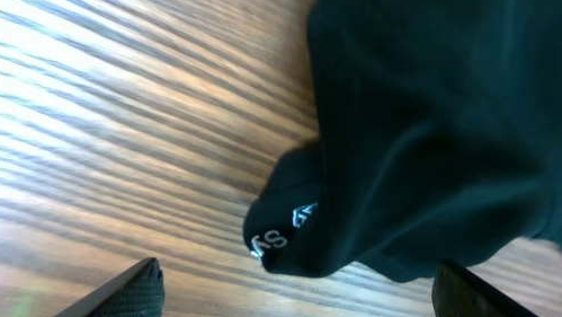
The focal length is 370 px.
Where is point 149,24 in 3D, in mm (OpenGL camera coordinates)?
(-42, 43, -117)

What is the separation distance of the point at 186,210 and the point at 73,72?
2.83 inches

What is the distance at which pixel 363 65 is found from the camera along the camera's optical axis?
12.5cm

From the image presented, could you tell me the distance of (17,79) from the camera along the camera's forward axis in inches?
4.82

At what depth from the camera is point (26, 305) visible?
0.618 feet

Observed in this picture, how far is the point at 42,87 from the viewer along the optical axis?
0.410 feet

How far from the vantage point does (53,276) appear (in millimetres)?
179

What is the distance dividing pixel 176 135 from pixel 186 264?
0.076m

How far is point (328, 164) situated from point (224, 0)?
6.6 cm

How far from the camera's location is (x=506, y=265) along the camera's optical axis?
232 millimetres

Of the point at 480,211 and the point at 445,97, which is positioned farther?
the point at 480,211

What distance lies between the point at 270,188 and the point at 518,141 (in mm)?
114

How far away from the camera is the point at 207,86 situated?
0.435ft

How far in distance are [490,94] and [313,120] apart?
0.239 ft

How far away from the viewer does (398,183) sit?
143mm

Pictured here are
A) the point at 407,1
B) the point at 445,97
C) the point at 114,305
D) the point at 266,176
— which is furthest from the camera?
the point at 266,176

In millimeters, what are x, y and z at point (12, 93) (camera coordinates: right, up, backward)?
(-89, 22, -125)

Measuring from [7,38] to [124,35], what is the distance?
0.034 meters

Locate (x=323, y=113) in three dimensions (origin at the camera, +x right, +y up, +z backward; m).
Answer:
(0.016, 0.016, -0.132)

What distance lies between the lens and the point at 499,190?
15.9cm

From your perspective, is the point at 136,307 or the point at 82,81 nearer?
the point at 136,307

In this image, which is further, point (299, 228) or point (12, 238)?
point (12, 238)

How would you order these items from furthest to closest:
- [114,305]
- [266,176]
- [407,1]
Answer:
[266,176]
[407,1]
[114,305]
